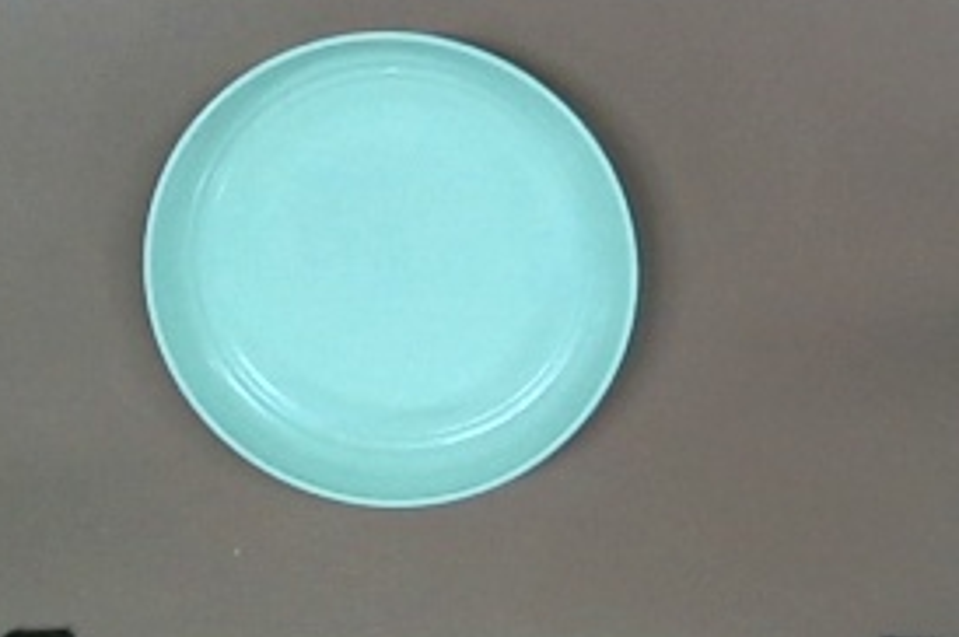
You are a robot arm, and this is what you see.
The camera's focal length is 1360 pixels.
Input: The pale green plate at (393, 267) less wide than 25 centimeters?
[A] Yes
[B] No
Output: A
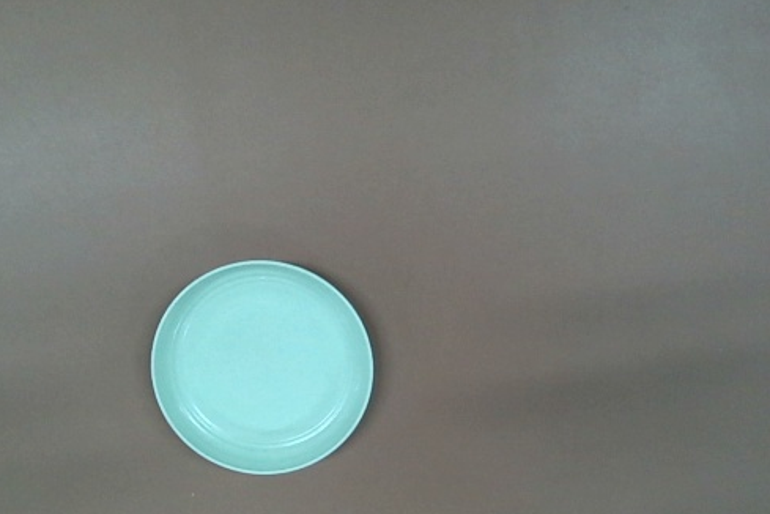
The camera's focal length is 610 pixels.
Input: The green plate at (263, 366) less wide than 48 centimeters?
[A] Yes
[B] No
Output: A
